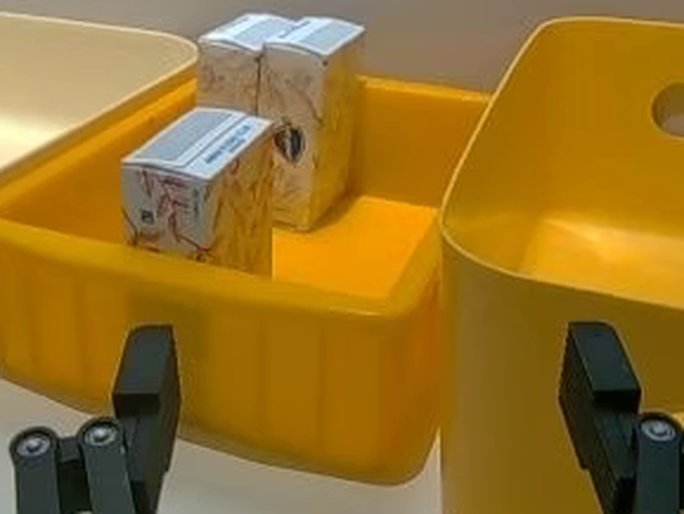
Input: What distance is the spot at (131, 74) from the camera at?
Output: approximately 57.6 cm
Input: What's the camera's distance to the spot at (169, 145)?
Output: approximately 33.0 cm
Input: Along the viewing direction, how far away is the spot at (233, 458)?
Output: approximately 34.6 cm
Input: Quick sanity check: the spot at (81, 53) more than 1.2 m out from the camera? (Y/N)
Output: N
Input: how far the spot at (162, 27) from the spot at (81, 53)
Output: approximately 6.0 cm
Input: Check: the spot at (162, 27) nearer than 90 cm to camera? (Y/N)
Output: Y
